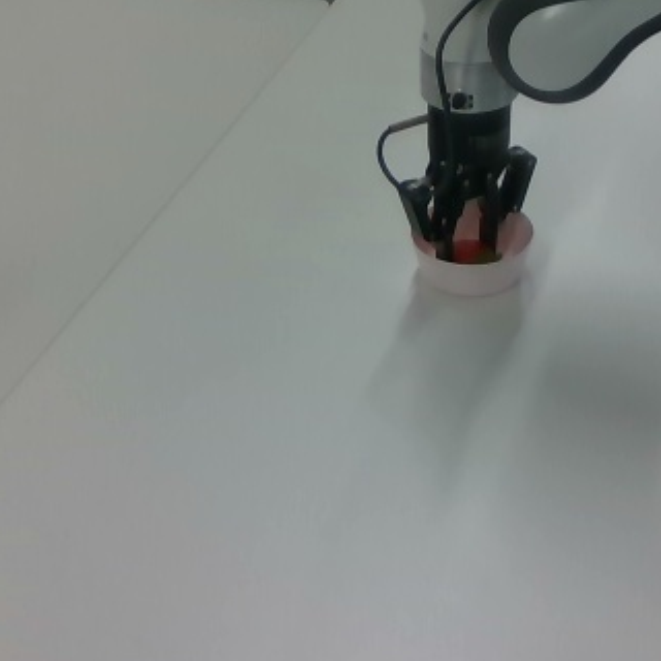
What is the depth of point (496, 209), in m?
1.187
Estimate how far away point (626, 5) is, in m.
0.906
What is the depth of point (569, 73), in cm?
93.5
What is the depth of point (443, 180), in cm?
114.0
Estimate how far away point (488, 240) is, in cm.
121.4
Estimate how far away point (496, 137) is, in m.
1.108
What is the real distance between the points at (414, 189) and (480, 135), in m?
0.079
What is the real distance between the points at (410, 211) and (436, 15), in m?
0.195
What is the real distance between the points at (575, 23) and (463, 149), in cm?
21.2
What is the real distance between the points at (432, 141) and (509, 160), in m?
0.084
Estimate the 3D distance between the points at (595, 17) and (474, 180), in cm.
26.8
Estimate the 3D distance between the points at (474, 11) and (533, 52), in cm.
11.0
